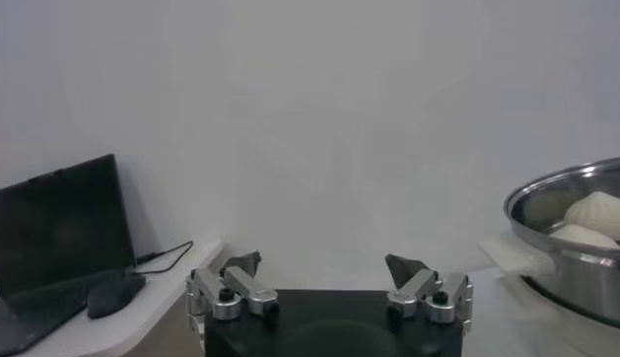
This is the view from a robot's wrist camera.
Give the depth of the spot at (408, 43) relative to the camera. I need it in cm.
~61.6 centimetres
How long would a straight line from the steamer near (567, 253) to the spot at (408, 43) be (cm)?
~45.9 centimetres
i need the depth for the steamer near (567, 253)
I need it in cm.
~29.9 centimetres
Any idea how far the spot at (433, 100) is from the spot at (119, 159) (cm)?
~69.8 centimetres
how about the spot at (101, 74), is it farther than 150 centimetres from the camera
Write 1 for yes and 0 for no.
0
